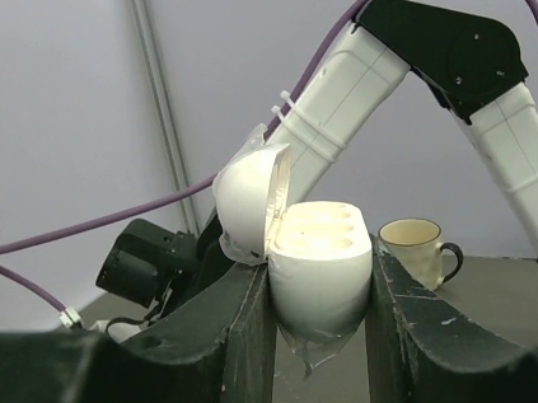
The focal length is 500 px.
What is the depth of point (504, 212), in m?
0.823
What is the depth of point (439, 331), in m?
0.080
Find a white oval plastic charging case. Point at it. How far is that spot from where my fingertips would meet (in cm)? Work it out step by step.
Where the fingertips would meet: pixel (321, 249), depth ≈ 14.9 cm
White oval plastic charging case: pixel (313, 242), depth ≈ 11.4 cm
Forward = object depth − fingertip depth = 11.4 − 14.9 = -3.5 cm
Right of the fingertips ≈ -0.2 cm
Down from the fingertips ≈ -0.6 cm
Total distance = √(forward² + right² + down²) = √((-3.5)² + (-0.2)² + (-0.6)²) = 3.6 cm
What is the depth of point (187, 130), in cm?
102.3
